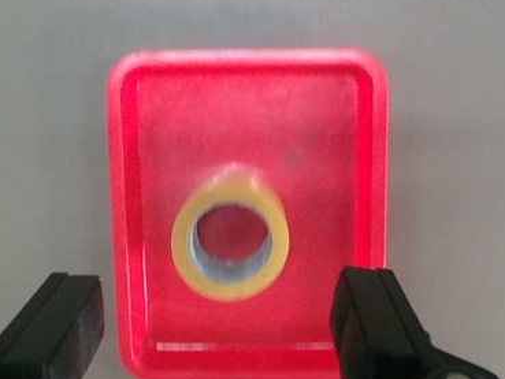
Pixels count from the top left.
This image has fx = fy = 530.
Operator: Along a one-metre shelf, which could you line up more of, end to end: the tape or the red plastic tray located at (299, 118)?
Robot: the tape
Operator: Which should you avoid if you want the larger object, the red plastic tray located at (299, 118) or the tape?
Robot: the tape
